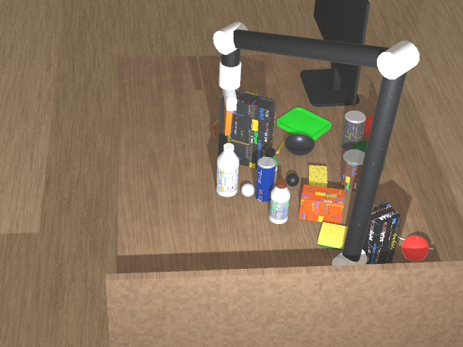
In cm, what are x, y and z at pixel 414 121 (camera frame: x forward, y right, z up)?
(426.1, 84.8, 24.3)

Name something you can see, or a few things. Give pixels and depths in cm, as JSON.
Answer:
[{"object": "box", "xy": [249, 127], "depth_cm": 272.0}, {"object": "bottle", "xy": [279, 202], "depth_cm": 256.0}]

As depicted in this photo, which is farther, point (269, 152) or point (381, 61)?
point (269, 152)

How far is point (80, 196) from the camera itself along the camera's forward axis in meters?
3.747

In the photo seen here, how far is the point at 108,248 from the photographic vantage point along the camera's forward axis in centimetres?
351.6

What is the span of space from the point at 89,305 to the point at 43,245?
37.3 cm

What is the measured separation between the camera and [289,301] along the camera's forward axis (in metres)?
2.109

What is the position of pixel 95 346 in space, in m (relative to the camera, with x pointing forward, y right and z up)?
(3.133, -0.465, -0.591)

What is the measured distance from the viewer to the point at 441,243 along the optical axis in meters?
3.608

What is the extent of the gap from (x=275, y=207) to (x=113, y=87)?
2009 millimetres

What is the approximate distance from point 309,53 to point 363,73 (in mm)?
1203

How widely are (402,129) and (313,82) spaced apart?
1.143m

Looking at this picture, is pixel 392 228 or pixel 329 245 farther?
pixel 329 245

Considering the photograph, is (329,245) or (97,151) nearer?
(329,245)

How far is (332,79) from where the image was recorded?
3.141 m

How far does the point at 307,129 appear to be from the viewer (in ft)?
9.753

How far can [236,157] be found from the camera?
263.5cm

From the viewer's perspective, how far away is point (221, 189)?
2681mm
